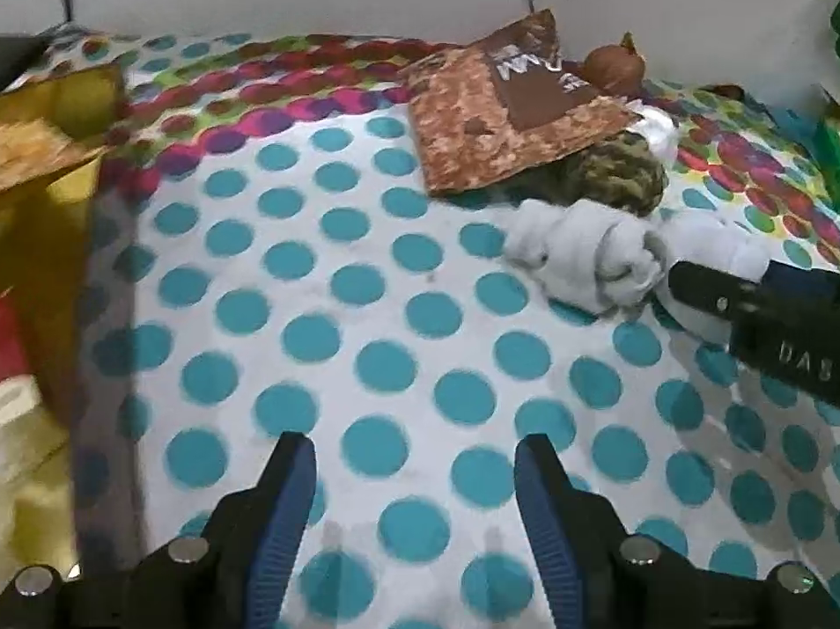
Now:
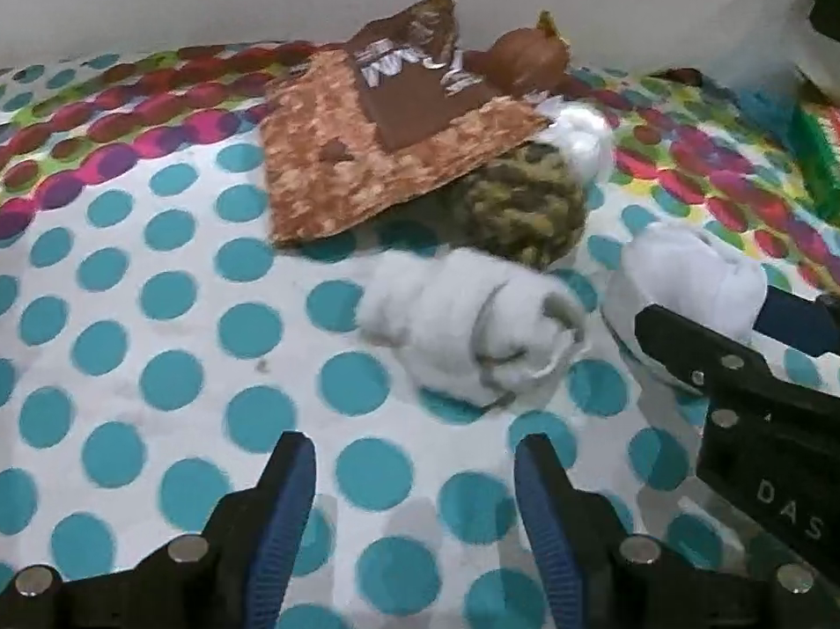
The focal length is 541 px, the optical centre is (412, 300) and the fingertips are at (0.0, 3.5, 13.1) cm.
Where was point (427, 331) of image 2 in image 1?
[562, 253]
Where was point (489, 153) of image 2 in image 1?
[597, 136]
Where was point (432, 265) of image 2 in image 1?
[562, 209]
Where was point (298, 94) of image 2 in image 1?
[444, 81]
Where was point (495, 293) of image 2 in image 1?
[612, 228]
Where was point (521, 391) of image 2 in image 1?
[623, 304]
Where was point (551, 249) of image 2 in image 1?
[640, 208]
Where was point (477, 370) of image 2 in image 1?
[595, 285]
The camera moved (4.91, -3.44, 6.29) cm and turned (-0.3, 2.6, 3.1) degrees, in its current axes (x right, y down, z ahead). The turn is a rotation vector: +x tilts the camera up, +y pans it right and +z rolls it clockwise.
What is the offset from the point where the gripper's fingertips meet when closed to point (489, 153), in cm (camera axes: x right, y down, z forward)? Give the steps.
Match in image 1: (597, 136)
Lens distortion: too large to triangulate
Depth by eye ≈ 19.6 cm
Right of the camera ≈ 2.9 cm
Down from the camera ≈ -5.5 cm
Offset = (right, down, depth) - fingertips = (2.9, -5.5, 19.6) - (0.0, 3.5, 13.1) = (2.9, -9.0, 6.5) cm
Between the fingers? no
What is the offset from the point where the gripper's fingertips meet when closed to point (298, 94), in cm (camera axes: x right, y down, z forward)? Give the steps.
Match in image 1: (444, 81)
Lens distortion: too large to triangulate
Depth by eye ≈ 22.4 cm
Right of the camera ≈ -5.0 cm
Down from the camera ≈ -9.1 cm
Offset = (right, down, depth) - fingertips = (-5.0, -9.1, 22.4) - (0.0, 3.5, 13.1) = (-5.0, -12.6, 9.3) cm
Between the fingers? no
